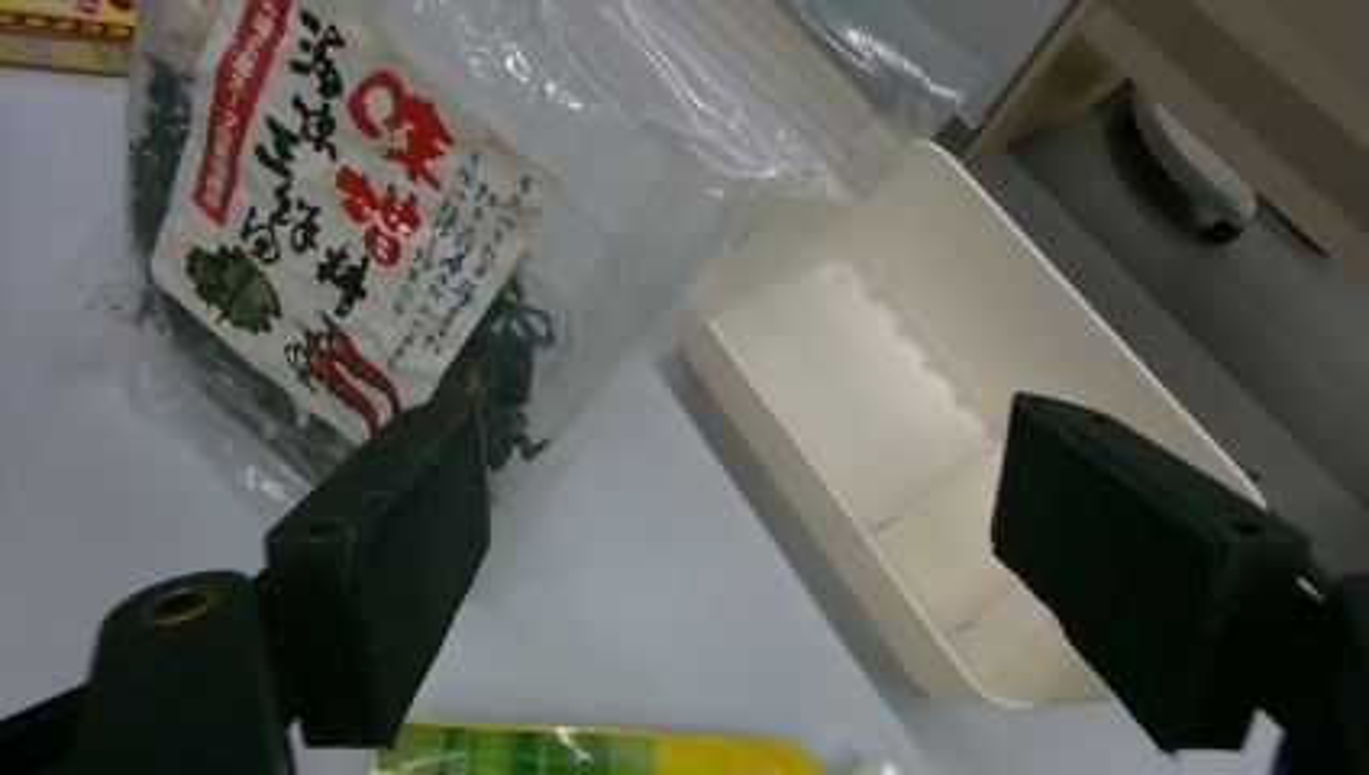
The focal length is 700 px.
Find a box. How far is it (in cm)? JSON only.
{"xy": [899, 318], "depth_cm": 39.2}
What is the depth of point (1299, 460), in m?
1.30
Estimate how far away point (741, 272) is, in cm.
34.4
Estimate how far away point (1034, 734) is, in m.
0.31
